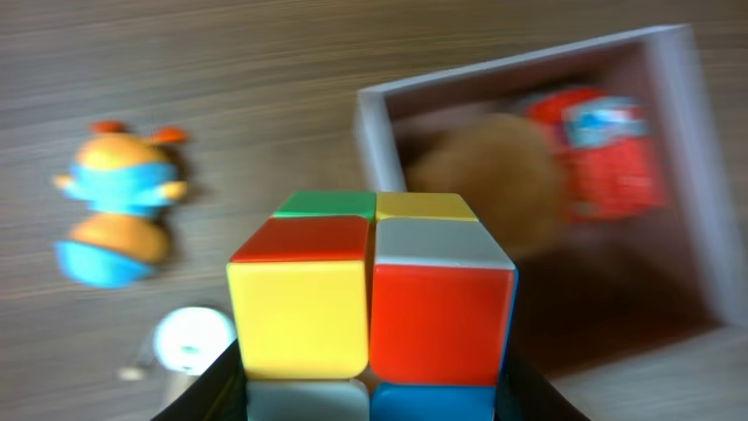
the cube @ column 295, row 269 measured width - 0.9 inches
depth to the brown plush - 9.0 inches
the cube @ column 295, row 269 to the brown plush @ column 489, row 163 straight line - 7.4 inches
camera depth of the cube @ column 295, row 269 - 2.5 inches
